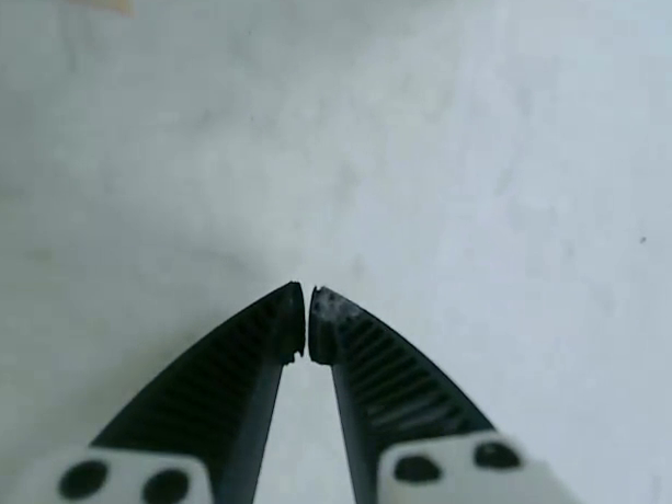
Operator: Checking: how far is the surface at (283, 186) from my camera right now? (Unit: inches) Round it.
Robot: 7in
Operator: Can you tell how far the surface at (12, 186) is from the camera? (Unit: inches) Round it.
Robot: 6in
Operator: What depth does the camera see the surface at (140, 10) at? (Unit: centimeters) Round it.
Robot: 16cm
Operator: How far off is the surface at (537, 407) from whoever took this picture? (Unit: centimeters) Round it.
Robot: 20cm
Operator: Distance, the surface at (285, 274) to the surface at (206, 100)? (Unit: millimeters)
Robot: 62mm
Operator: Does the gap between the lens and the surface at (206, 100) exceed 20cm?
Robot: no
